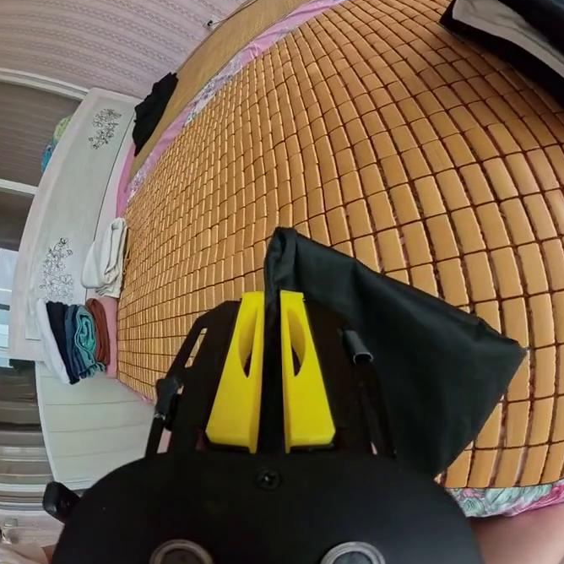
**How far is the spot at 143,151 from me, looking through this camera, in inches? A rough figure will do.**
40 in

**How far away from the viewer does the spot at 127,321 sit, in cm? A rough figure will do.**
67 cm

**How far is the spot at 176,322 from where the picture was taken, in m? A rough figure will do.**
0.42 m

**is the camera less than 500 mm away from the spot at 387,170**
yep

